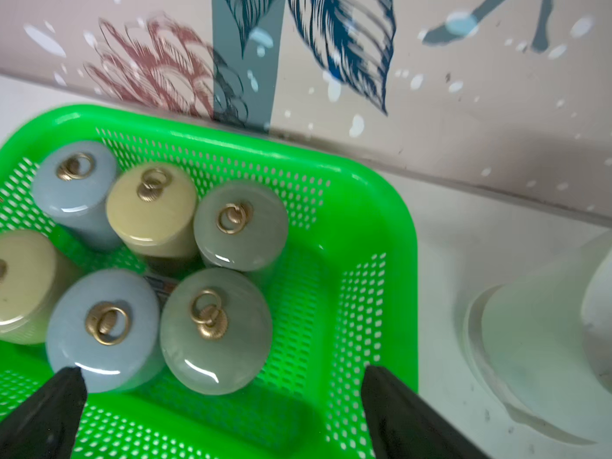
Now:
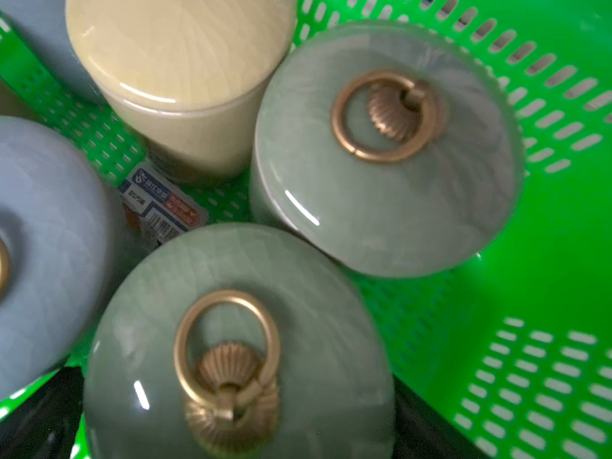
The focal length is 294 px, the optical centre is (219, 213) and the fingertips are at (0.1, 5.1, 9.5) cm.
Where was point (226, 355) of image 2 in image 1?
[206, 308]
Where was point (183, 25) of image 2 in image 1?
[156, 210]
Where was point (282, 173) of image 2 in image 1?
[210, 248]
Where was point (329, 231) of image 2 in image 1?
[232, 261]
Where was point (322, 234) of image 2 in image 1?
[230, 263]
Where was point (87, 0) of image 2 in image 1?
[116, 212]
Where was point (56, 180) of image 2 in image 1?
[131, 283]
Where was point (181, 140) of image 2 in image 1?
[166, 251]
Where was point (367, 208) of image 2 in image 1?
[239, 248]
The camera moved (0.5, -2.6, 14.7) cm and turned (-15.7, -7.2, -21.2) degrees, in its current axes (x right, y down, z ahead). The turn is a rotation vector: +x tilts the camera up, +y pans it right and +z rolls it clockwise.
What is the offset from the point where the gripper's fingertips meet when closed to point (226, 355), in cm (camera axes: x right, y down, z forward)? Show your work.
Match in image 1: (206, 308)
Lens distortion: small
Corrected for the turn = (206, 308) rotated by (15.7, 7.2, 21.2) degrees = (225, 222)
Shift in y = 222 - 355 = -133 px
Pixels from centre = 222 - 213 = 9 px
Depth = (focal length × move down - pixels from centre × move ahead) / shift = (294 × (-2.6) - 9 × 14.7) / (-133) = (-764.4 - 132.3) / (-133) = -896.7 / (-133) = 6.7 cm
Right of the camera ≈ 0.2 cm
Down from the camera ≈ 3.0 cm
From the fingertips = (right, down, depth) - fingertips = (0.2, 3.0, 6.7) - (0.1, 5.1, 9.5) = (0.1, -2.1, -2.8) cm
Between the fingers? no
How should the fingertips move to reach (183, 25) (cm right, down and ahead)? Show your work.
Match in image 1: (156, 210)
Lens distortion: small, but non-square pixels can throw off triangulation
Estimated depth ≈ 9.0 cm
Right of the camera ≈ -1.1 cm
Down from the camera ≈ -5.4 cm
From the fingertips = (right, down, depth) - fingertips = (-1.1, -5.4, 9.0) - (0.1, 5.1, 9.5) = (-1.2, -10.5, -0.5) cm
Between the fingers? no
